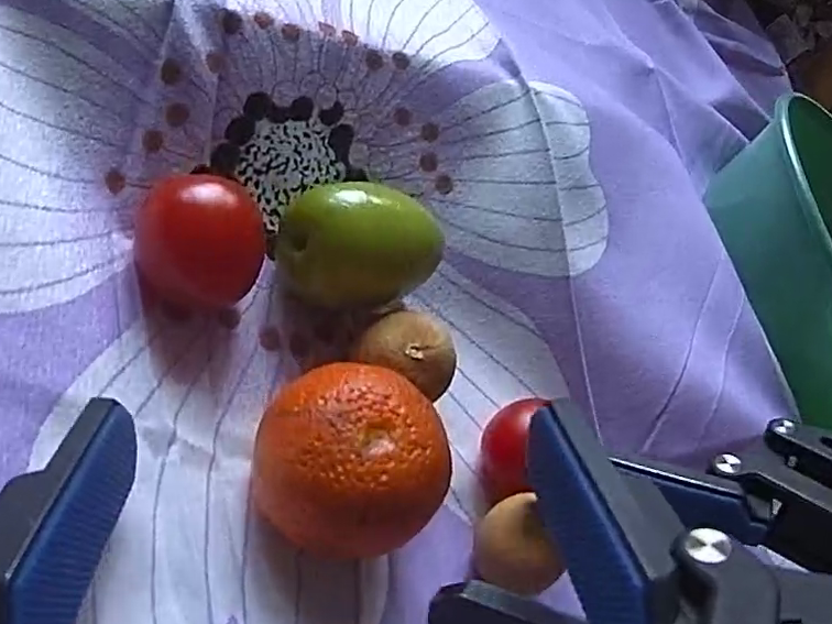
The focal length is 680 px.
How far off is the fruit at (x=352, y=475) from whoever took this picture? (Unit: cm)
Answer: 12.3
How wide does the hand have to open to take the fruit at (x=352, y=475)? (Unit: cm)
Answer: 4.0
